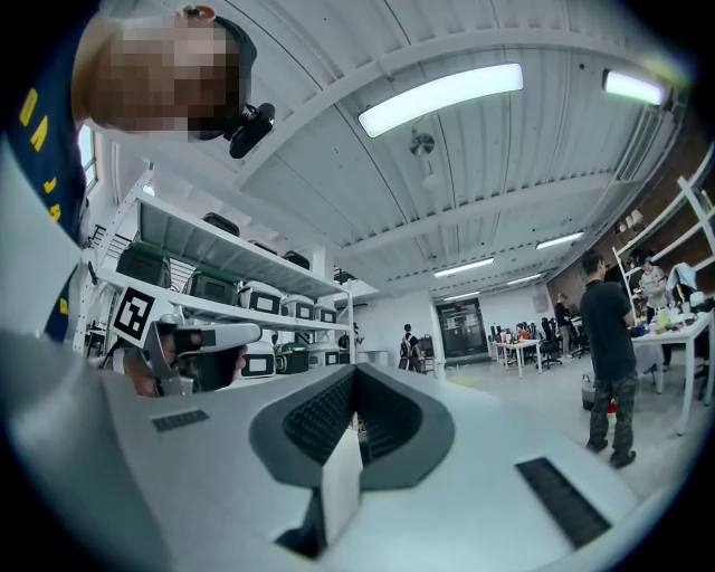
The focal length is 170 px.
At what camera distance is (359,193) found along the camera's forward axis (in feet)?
6.320

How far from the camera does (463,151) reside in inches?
52.14

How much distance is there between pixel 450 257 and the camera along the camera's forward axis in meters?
3.506

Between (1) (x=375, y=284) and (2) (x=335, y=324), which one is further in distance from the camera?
(1) (x=375, y=284)

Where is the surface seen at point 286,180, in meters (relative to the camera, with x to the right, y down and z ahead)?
(-0.796, -1.146, 1.648)

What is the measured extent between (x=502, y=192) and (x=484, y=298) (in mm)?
4140

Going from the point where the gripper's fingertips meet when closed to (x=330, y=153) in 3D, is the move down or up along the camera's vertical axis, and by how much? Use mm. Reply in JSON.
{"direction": "up", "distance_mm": 1319}

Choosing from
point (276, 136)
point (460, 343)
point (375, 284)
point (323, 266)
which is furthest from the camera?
point (460, 343)

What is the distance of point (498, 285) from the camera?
14.052 feet

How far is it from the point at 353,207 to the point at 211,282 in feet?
6.038

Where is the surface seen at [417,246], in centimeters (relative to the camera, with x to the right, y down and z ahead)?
(113.2, -67.9, 305.2)

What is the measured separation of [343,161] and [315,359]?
2003 millimetres

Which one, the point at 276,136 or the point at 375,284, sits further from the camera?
the point at 375,284

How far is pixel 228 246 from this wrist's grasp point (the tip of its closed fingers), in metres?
1.228

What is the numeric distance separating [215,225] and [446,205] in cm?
260.8

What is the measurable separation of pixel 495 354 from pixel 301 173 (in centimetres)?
671.2

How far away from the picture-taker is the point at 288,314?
1349 mm

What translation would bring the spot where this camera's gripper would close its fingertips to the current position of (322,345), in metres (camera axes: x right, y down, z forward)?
(-0.342, 0.580, 1.491)

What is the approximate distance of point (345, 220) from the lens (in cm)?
237.0

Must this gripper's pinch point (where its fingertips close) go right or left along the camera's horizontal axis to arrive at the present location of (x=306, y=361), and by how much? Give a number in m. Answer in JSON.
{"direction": "left", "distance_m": 0.443}

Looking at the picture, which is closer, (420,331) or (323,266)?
(323,266)

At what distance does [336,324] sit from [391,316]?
3483 mm

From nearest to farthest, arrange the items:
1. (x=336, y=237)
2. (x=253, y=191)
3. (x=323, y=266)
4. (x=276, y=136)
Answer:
(x=276, y=136) → (x=253, y=191) → (x=323, y=266) → (x=336, y=237)

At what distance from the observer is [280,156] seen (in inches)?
54.08

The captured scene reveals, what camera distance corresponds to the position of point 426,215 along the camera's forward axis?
228.8 cm

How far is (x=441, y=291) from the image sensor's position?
4.841 m

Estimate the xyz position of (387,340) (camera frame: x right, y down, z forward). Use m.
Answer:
(0.859, 1.680, 4.685)
